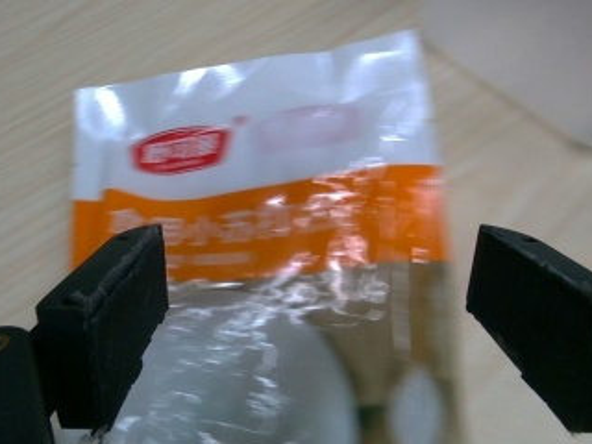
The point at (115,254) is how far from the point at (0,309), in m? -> 0.135 meters
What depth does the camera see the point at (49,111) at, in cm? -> 21.7 centimeters
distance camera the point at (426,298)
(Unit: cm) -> 14.1 centimeters
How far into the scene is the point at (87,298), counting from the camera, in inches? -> 2.4 inches
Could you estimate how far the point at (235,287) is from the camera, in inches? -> 5.8 inches
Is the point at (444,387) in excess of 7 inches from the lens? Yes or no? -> No
